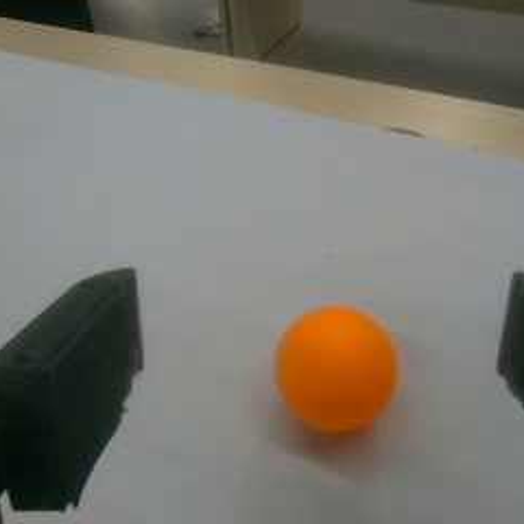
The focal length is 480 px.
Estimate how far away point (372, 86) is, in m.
0.372
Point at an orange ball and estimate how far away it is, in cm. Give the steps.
Position in the image: (335, 367)
Edges: (336, 306), (336, 433)
Apparent span = 433 - 306 = 127 px
True span ≈ 4.0 cm
Depth = focal length × true span / apparent span = 480 × 4.0 / 127 = 15.1 cm
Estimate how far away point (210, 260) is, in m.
0.223
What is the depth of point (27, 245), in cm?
23.4
